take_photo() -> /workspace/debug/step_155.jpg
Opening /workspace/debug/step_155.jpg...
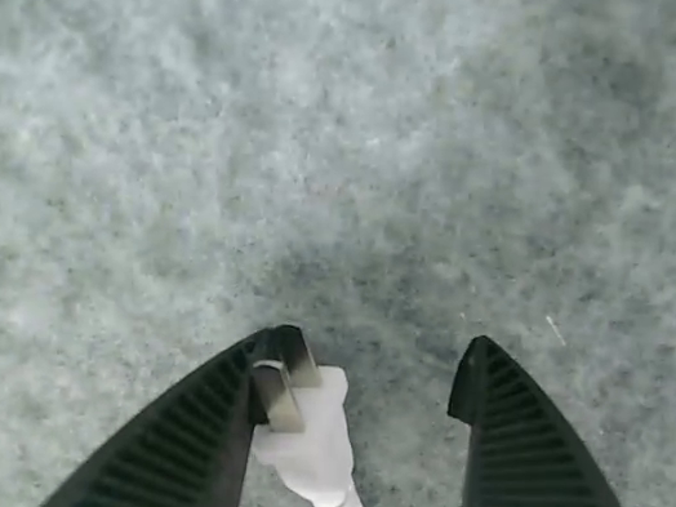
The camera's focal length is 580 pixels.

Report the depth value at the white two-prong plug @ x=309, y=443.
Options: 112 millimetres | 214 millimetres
112 millimetres

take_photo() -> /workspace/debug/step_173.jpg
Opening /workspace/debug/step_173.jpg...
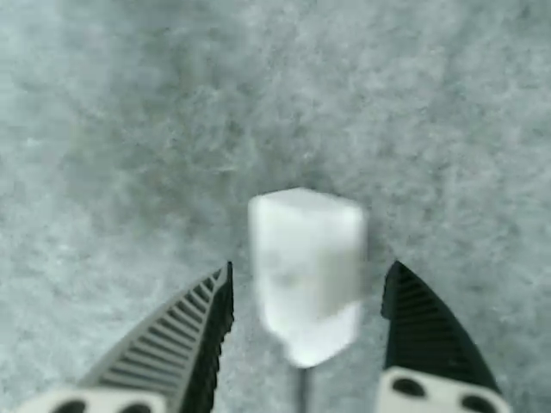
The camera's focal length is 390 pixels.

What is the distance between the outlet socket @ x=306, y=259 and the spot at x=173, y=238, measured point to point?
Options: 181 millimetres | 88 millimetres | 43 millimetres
43 millimetres

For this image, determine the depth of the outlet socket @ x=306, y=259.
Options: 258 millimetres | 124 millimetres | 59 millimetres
124 millimetres

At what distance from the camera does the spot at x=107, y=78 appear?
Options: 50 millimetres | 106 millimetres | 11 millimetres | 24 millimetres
106 millimetres

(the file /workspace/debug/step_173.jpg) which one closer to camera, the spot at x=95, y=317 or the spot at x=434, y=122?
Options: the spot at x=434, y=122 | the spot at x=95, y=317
the spot at x=434, y=122

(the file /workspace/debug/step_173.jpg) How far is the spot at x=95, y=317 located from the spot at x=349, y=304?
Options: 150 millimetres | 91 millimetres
91 millimetres

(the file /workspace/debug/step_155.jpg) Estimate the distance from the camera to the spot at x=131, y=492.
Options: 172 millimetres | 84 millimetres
84 millimetres

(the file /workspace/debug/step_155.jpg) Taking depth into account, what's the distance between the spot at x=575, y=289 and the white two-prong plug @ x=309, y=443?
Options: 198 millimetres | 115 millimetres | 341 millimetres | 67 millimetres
67 millimetres

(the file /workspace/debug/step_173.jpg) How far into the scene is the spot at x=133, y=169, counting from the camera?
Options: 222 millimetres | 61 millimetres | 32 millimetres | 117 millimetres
117 millimetres

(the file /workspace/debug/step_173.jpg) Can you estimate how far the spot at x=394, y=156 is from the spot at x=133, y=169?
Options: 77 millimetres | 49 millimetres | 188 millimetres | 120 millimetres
77 millimetres

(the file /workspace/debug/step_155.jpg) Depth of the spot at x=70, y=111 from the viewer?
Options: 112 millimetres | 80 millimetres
112 millimetres

